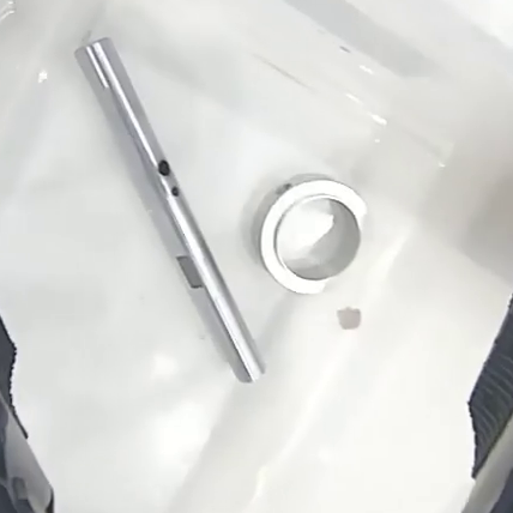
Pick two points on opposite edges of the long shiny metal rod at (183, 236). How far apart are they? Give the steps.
Actual size ≈ 15.8 cm
Endpoints: (92, 42), (251, 381)
Size in the image = √((251 - 92)² + (381 - 42)²) = 374 px
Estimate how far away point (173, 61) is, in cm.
22.2
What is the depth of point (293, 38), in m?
0.232
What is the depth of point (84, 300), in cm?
23.9
